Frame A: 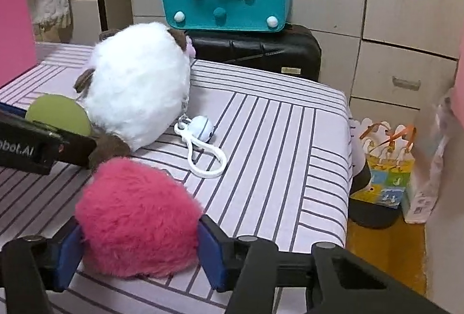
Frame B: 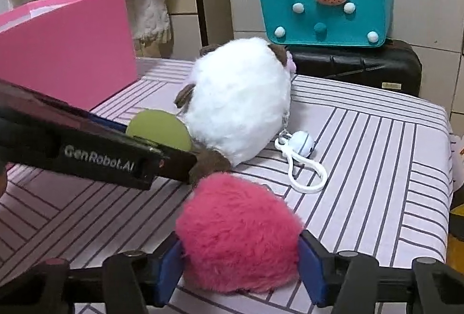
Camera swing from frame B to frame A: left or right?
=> right
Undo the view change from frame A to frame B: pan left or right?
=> right
